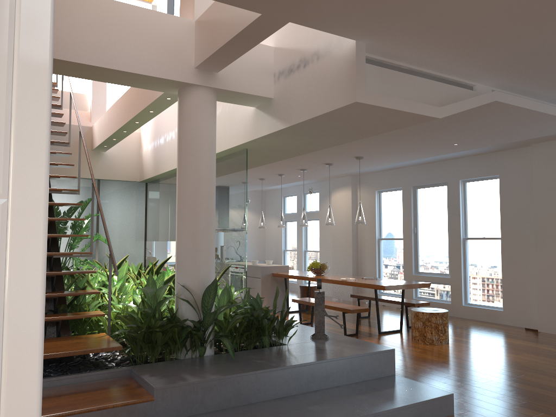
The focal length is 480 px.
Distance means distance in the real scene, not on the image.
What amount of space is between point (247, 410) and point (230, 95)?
258 cm

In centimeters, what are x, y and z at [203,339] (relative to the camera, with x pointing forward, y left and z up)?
(388, 60, -106)

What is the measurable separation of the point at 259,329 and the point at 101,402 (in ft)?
5.21

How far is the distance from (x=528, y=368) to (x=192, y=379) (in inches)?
140

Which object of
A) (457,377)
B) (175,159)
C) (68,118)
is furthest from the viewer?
(68,118)

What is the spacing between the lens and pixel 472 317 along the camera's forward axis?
795 cm

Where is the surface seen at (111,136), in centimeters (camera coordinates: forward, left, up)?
(655, 227, 98)

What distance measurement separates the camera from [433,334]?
598 centimetres

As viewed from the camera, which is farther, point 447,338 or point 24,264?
point 447,338

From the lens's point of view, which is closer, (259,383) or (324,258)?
(259,383)

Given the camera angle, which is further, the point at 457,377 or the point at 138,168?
the point at 138,168

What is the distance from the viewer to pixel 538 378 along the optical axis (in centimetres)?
452

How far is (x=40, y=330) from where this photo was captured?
1.34 feet

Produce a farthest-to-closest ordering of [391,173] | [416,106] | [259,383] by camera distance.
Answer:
[391,173] → [416,106] → [259,383]

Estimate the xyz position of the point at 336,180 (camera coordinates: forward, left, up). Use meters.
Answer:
(10.92, -1.32, 0.63)

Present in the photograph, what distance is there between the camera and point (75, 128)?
24.6ft

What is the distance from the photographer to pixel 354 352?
3976 mm

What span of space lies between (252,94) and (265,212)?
31.7 ft

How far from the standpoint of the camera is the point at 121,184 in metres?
7.91

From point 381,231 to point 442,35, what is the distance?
6.93m

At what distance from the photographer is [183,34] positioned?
3.92m

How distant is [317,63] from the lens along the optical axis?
3.79 metres

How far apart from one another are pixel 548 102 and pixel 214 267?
3.78 meters
